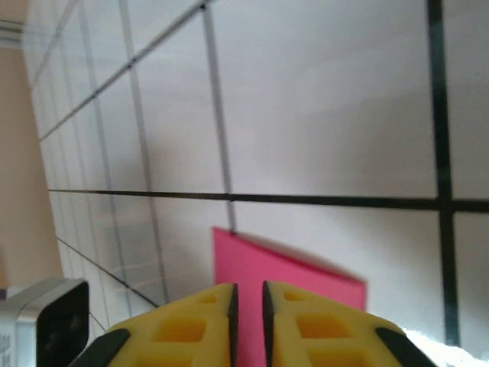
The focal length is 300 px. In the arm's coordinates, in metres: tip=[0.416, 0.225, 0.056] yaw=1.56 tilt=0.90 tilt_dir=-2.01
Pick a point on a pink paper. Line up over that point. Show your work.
Pink paper: pixel (245, 264)
Going straight down, the gripper lands at: (327, 263)
Error right in the image ≈ -0.049 m
Error up in the image ≈ -0.015 m
Image right, in the arm's axes = (cos(yaw), sin(yaw)) = (cos(1.56), sin(1.56)) = (0.011, 1.000)
Image up, in the arm's axes = (-sin(yaw), cos(yaw)) = (-1.000, 0.011)
Move = error right * image right + error up * image up = -0.049 * (0.011, 1.000) + (-0.015) * (-1.000, 0.011) = (0.014, -0.049) m
Goal = tip + move = (0.416, 0.225) + (0.014, -0.049) = (0.430, 0.176) m
Distance to move = sqrt(0.014^2 + (-0.049)^2) = 0.051 m
Lined up before the move (within 0.02 m)? 0.051 >= 0.02, so no
